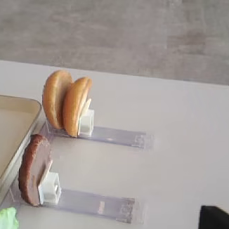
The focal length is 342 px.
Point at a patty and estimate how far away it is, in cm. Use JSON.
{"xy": [35, 171], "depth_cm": 41.2}
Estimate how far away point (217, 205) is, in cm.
46.1
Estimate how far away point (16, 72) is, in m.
0.717
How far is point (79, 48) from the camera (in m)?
2.666
